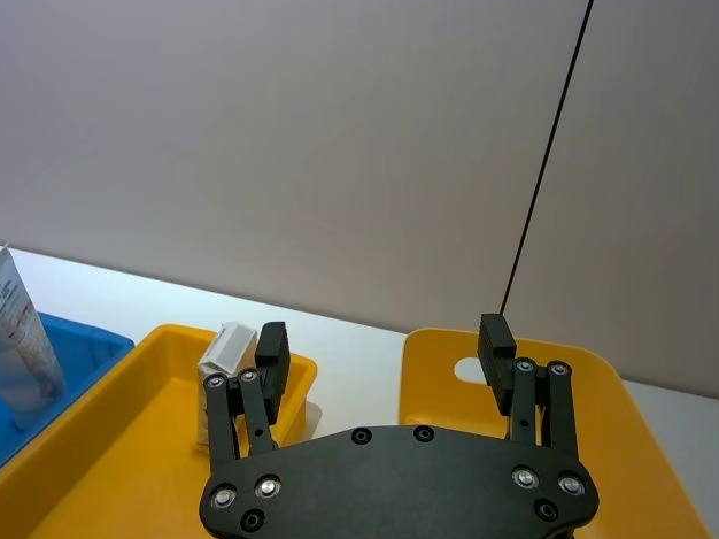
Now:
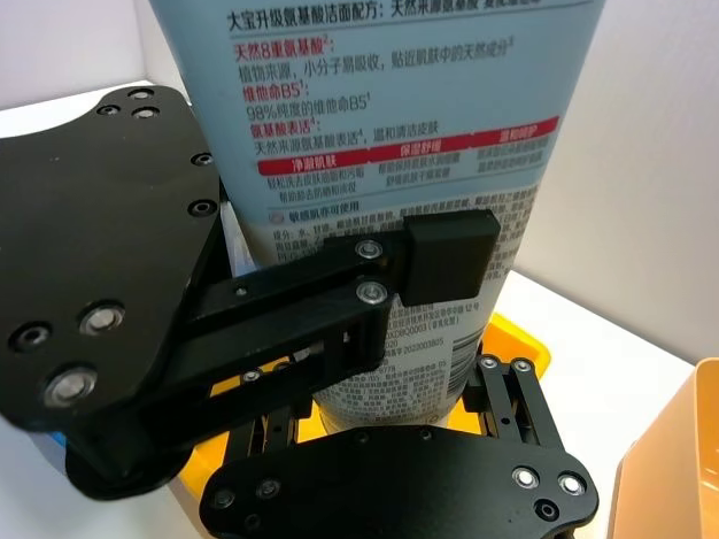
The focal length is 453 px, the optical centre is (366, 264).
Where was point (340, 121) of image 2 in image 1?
out of view
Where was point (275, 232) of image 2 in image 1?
out of view
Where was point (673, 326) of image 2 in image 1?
[422, 320]
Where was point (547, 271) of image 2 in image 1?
[324, 305]
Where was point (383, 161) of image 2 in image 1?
out of view
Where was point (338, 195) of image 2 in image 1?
out of view
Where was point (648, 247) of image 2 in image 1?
[382, 267]
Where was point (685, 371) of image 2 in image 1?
hidden
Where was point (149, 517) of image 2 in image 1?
out of view
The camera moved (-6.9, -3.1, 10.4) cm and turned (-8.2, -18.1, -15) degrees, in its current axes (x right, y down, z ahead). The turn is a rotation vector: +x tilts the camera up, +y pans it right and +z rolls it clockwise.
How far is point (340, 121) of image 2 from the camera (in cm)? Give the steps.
Match in image 1: out of view, so can't triangulate
Depth ≈ 7.3 cm
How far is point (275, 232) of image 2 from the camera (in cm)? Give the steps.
Match in image 1: out of view, so can't triangulate
Depth ≈ 8.5 cm
